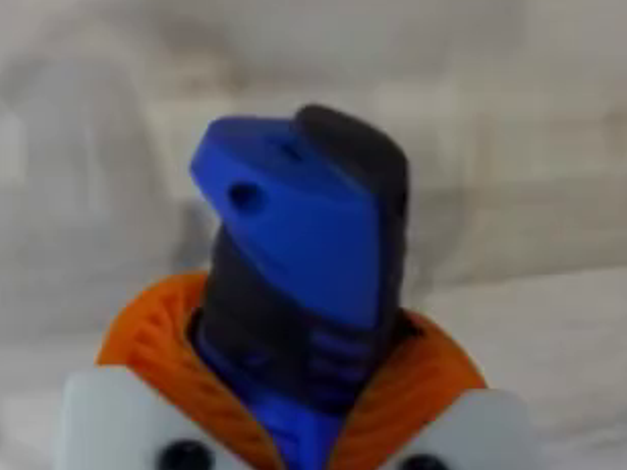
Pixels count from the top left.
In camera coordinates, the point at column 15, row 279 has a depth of 29.4cm.
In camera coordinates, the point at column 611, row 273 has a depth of 36.4cm.
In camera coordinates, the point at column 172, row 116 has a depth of 29.8cm.
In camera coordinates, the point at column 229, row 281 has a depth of 17.2cm.
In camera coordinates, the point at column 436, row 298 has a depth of 34.2cm.
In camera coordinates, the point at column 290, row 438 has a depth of 17.1cm.
